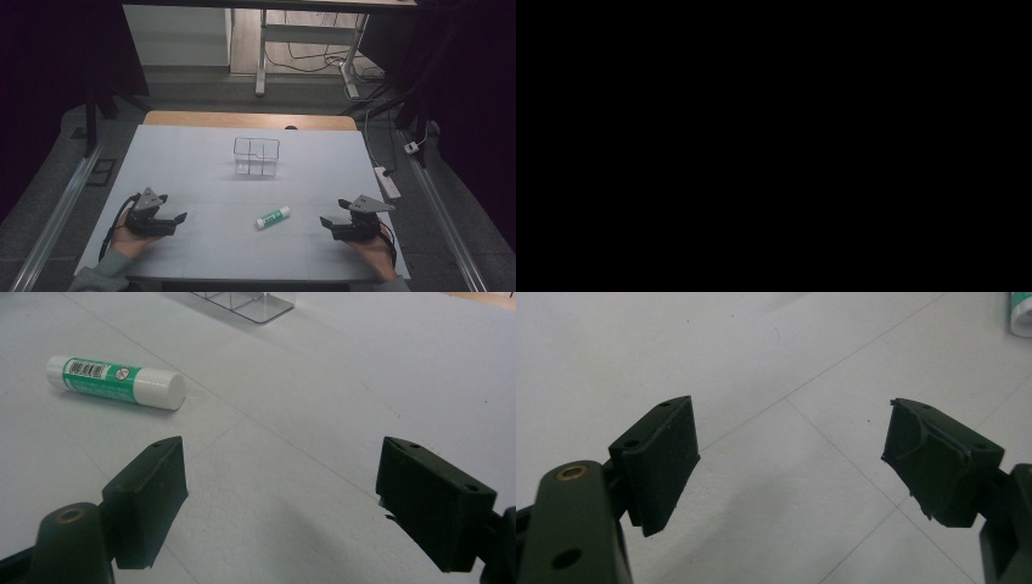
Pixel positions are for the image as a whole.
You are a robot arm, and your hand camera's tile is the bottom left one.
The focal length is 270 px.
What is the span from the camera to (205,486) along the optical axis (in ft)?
0.500

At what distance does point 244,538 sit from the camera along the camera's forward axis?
0.439ft

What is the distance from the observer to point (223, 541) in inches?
5.25

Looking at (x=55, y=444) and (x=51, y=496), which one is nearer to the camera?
(x=51, y=496)

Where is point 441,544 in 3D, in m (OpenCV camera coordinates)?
(0.049, 0.029, 0.071)

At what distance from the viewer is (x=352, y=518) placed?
0.140 m

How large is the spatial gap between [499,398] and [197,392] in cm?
22.8

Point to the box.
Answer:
(246, 303)

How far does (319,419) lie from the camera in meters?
0.185

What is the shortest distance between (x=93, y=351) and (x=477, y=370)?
334mm

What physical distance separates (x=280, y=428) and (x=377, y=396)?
82mm

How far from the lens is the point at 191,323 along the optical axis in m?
0.268

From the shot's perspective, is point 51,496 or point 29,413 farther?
point 29,413

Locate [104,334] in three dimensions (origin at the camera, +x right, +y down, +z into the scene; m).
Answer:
(-0.149, -0.101, 0.255)

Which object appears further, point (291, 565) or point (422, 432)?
point (422, 432)

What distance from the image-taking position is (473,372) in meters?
0.217

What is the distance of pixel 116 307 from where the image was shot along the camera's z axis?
0.955 ft

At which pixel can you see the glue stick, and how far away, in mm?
[116, 383], 176 mm

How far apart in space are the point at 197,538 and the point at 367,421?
13.3 cm
